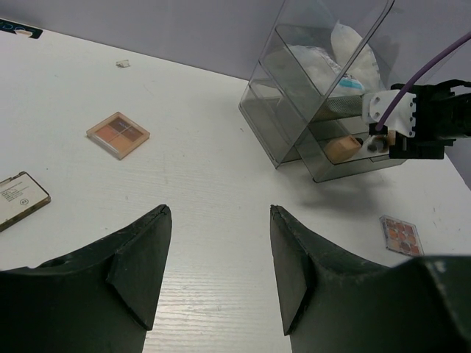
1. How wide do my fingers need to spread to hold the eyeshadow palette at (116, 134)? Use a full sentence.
The span of the eyeshadow palette at (116, 134) from edge to edge is 7.0cm.
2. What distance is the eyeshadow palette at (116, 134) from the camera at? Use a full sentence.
The eyeshadow palette at (116, 134) sits 45.1cm from the camera.
